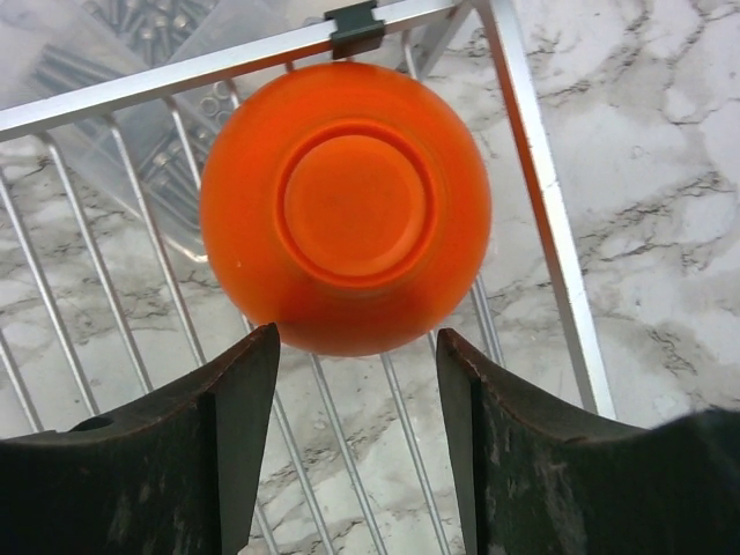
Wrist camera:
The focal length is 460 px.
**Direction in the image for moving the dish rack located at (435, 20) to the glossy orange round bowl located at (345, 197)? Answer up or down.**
down

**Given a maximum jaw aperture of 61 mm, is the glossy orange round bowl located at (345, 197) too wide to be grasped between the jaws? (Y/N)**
Y

